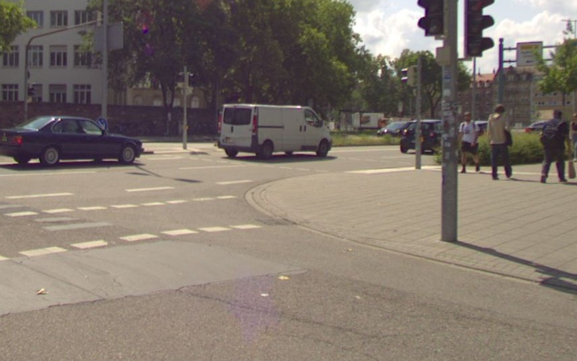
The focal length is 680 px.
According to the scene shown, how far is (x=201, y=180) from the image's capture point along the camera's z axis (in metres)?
19.9

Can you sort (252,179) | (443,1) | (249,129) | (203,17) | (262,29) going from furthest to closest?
(262,29) > (203,17) > (249,129) > (252,179) > (443,1)

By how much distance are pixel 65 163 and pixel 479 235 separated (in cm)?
1168

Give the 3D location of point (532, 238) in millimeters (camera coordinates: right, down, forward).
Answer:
(3365, 755, 10649)

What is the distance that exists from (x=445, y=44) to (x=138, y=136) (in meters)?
42.8

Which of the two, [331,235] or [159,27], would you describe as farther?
[159,27]

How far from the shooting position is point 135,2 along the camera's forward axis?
4959cm

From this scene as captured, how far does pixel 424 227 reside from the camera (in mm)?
11591

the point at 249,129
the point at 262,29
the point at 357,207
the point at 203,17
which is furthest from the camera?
the point at 262,29

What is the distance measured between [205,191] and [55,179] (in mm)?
4251

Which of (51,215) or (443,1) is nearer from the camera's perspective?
(443,1)

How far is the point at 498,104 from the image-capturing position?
54804mm

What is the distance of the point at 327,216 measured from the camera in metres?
12.5

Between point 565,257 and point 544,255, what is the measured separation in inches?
10.4

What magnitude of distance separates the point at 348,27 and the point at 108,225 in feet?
239

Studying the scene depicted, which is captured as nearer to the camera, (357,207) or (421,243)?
(421,243)

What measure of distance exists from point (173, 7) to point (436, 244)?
43837 millimetres

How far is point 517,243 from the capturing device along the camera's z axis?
10230 millimetres

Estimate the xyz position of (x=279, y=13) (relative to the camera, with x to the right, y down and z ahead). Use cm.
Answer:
(-74, -1390, 5837)

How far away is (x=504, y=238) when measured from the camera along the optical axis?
10663 mm

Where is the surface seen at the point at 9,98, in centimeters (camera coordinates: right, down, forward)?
(-2542, -709, 5826)

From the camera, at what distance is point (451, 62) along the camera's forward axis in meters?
9.08

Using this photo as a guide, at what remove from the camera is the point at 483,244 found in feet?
33.6
